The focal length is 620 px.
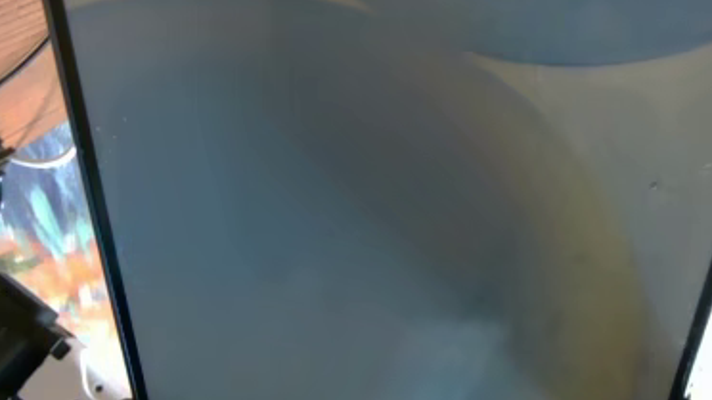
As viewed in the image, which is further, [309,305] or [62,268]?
[62,268]

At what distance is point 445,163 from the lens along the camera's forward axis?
6.9 cm

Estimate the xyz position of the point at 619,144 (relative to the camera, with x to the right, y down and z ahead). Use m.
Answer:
(0.029, -0.006, 0.066)

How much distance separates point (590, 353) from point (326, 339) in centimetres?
3.3

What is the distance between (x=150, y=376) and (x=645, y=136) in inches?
2.67

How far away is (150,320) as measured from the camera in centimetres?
7.9

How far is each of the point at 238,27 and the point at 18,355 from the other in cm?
46.2

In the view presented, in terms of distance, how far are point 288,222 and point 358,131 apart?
14mm

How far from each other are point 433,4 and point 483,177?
0.019m

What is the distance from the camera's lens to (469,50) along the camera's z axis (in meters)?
0.064

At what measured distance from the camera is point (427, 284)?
7.5 centimetres

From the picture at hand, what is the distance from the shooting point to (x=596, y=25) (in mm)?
62

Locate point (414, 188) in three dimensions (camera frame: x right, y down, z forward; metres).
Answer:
(0.007, -0.001, 0.070)

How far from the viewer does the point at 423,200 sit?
0.231 ft

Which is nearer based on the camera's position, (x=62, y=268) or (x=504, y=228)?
(x=504, y=228)

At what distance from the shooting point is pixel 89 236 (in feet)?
3.884

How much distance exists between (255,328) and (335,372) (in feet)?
0.039

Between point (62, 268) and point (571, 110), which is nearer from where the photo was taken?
point (571, 110)

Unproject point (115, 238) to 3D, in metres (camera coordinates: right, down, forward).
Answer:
(-0.028, 0.005, 0.075)

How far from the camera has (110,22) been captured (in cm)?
6.5

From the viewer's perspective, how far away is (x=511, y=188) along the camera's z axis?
0.227ft
